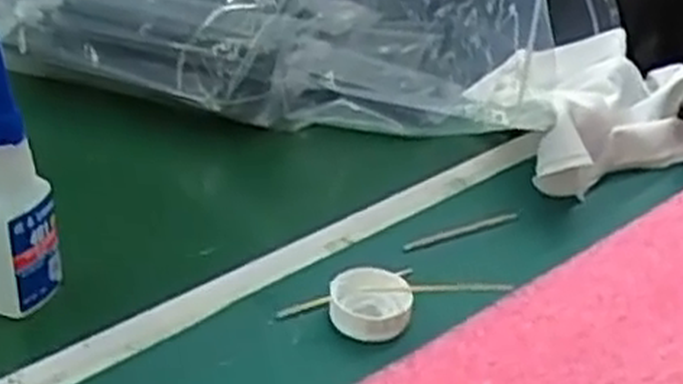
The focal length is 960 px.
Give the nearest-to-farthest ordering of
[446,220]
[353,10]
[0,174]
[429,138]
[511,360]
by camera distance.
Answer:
[511,360]
[0,174]
[446,220]
[429,138]
[353,10]

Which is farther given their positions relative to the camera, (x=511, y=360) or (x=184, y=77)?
(x=184, y=77)

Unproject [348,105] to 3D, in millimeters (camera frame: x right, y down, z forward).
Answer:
(3, -47, 520)

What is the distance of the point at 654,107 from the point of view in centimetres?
50.0

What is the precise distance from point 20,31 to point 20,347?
26.5 cm

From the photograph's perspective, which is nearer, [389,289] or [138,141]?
[389,289]

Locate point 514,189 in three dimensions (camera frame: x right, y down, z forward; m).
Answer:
(0.081, -0.001, 0.452)

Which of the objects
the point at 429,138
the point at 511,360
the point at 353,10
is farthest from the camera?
the point at 353,10

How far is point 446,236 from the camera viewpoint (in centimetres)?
41.7

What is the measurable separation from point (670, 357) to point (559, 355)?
0.04 metres

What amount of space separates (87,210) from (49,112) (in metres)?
0.07

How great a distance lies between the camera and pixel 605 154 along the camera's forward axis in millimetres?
462

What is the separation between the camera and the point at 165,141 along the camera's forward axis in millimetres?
541

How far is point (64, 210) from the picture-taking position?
57.4 centimetres

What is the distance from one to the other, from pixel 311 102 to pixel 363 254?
0.503 ft

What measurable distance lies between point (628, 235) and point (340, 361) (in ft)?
0.42

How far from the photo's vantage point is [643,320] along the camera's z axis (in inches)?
13.47

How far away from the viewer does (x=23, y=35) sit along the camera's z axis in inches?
22.62

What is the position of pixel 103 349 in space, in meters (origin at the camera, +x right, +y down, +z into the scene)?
(-0.088, 0.058, 0.350)

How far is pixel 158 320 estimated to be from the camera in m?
0.36

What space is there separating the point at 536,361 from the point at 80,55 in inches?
13.76

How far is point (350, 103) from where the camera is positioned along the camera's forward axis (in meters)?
0.52

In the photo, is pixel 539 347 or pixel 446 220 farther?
pixel 446 220
